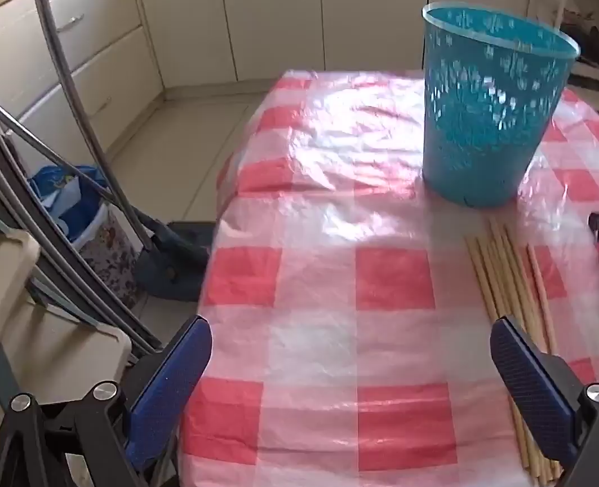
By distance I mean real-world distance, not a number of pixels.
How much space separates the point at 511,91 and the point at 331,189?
0.588 feet

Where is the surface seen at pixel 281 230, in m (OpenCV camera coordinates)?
(-0.015, -0.010, 0.289)

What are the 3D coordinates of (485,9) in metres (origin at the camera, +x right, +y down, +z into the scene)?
(0.167, -0.219, 0.235)

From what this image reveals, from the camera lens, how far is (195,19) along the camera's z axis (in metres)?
1.113

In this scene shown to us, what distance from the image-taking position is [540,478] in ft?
0.437

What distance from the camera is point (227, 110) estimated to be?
1.297 m

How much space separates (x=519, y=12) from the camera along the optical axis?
2.701ft

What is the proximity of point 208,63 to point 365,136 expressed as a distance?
3.895 feet

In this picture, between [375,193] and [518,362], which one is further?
[375,193]

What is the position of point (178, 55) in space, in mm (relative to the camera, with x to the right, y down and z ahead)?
(-535, -770, 1249)

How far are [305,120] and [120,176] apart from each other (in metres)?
0.996

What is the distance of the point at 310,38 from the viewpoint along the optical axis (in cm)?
112.0

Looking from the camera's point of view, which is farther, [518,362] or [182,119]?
[182,119]

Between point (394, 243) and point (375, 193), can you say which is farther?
point (375, 193)

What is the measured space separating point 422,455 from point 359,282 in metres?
0.131

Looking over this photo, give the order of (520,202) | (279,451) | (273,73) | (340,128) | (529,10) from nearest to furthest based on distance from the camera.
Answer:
(279,451) → (520,202) → (340,128) → (529,10) → (273,73)

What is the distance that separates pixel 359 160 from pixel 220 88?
1.235 meters

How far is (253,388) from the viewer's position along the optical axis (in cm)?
20.4

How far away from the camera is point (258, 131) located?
0.391 meters

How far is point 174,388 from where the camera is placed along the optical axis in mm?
90

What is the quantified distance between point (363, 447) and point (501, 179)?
232mm

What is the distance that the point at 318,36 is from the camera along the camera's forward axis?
111.0cm

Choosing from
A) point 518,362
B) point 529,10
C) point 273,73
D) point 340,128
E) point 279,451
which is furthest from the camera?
point 273,73
